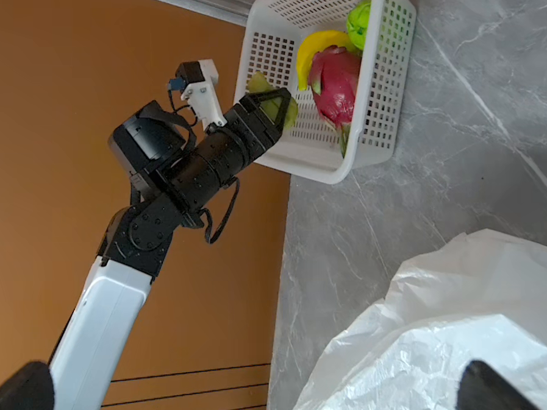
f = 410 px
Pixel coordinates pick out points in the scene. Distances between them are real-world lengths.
The distance from the point at column 132, row 234 to the point at column 290, row 233 is 38.0 cm.
The picture puts the point at column 132, row 234 at a depth of 40.6 cm.
The point at column 76, row 89 appears at a camera distance of 61.4 cm.
The camera's distance to the point at column 46, row 251 comes out to 62.1 cm.
The distance between the lens and the point at column 345, row 233 is 62.1 cm.
The camera's distance to the point at column 31, row 247 comes out to 61.0 cm.
The point at column 290, row 233 sits 74.6 cm from the camera.
From where the picture was taken, the point at column 225, row 124 is about 49.2 cm away.
